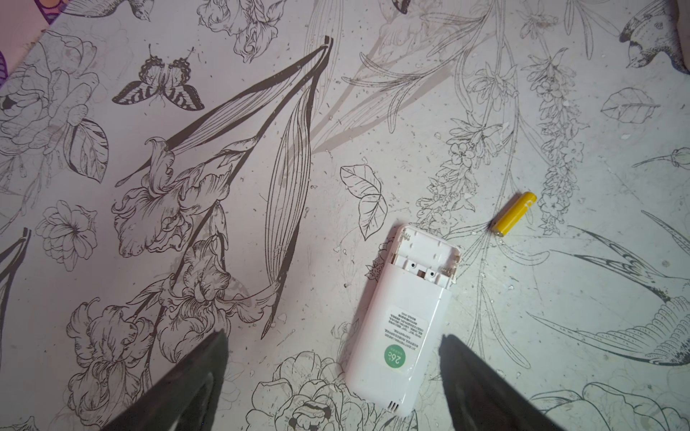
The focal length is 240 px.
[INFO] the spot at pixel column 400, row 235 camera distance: 20.3 centimeters
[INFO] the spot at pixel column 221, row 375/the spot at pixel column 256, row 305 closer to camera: the spot at pixel column 221, row 375
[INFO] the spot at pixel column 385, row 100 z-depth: 23.3 centimeters
